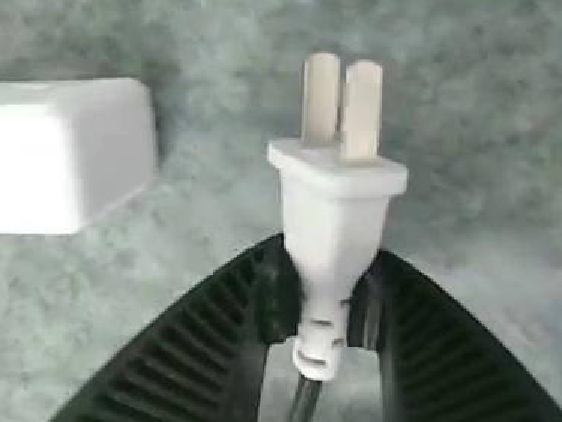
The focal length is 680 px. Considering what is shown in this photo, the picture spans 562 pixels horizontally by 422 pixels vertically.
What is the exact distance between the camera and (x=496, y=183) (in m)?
0.120

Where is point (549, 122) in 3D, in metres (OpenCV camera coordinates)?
(0.047, -0.015, 0.114)

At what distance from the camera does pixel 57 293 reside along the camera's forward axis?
0.151m

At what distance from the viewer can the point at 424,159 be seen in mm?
122

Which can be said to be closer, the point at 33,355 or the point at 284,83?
the point at 284,83

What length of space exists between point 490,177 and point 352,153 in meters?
0.030

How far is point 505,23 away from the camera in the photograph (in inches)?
4.33

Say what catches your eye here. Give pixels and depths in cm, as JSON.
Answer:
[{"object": "white plug", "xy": [331, 188], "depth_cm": 10.5}, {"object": "outlet block", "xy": [14, 156], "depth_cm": 10.9}]

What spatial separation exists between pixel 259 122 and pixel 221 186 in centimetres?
1.5

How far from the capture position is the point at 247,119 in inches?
5.03

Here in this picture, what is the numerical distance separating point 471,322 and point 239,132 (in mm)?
55

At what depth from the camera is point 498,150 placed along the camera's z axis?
118mm

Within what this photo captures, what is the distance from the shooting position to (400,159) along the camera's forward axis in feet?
0.403

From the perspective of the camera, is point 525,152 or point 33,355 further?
point 33,355

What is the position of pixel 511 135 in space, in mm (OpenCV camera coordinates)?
(41, -13, 116)

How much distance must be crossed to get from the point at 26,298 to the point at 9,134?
5.6 cm

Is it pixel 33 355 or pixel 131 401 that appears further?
pixel 33 355

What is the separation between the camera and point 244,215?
134 mm
